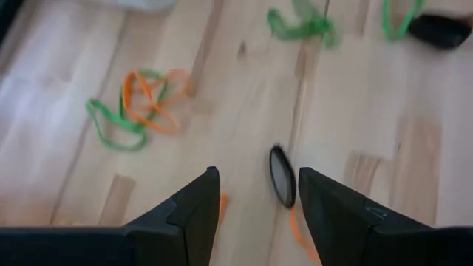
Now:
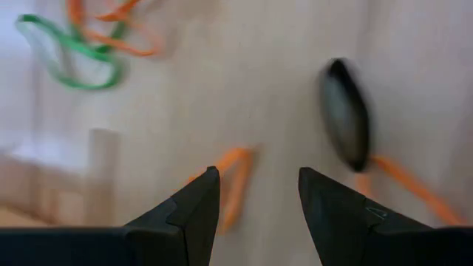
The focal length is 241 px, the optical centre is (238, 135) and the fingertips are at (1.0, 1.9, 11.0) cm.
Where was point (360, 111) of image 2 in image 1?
[290, 176]
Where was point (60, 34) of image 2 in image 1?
[111, 114]
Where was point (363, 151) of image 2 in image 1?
[292, 198]
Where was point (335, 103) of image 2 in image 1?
[276, 169]
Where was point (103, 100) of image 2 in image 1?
[130, 158]
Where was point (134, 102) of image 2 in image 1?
[151, 160]
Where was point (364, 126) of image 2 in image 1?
[293, 184]
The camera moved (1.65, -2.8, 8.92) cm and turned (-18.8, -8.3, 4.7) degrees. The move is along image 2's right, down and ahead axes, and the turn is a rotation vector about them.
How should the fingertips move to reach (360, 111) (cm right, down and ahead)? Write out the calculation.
Match in image 1: (290, 176)
Lens distortion: small
Corrected for the turn = (290, 176) rotated by (18.8, 8.3, -4.7) degrees = (328, 90)
Parallax in x = 328 - 360 = -32 px
Pixels from centre = 328 - 238 = 90 px
Depth = (focal length × move right - pixels from centre × move ahead) / parallax = (241 × 1.65 - 90 × 8.92) / (-32) = (397.65 - 802.8) / (-32) = -405.15 / (-32) = 12.7 cm
Right of the camera = (x - centre x) × depth / focal length = (360 - 238) × 12.7 / 241 = 6.4 cm
Down from the camera = (y - centre y) × depth / focal length = (111 - 135) × 12.7 / 241 = -1.3 cm
Offset = (right, down, depth) - fingertips = (6.4, -1.3, 12.7) - (1.0, 1.9, 11.0) = (5.4, -3.2, 1.7) cm
Between the fingers? no
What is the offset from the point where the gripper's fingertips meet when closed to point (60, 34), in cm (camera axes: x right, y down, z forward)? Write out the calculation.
Match in image 1: (111, 114)
Lens distortion: small
Corrected for the turn = (111, 114) rotated by (18.8, 8.3, -4.7) degrees = (141, 43)
Parallax in x = 141 - 60 = 81 px
Pixels from centre = 141 - 238 = -97 px
Depth = (focal length × move right - pixels from centre × move ahead) / parallax = (241 × 1.65 - (-97) × 8.92) / 81 = (397.65 - (-865.24)) / 81 = 1262.89 / 81 = 15.6 cm
Right of the camera ≈ -11.7 cm
Down from the camera ≈ -6.6 cm
Offset = (right, down, depth) - fingertips = (-11.7, -6.6, 15.6) - (1.0, 1.9, 11.0) = (-12.7, -8.5, 4.6) cm
Between the fingers? no
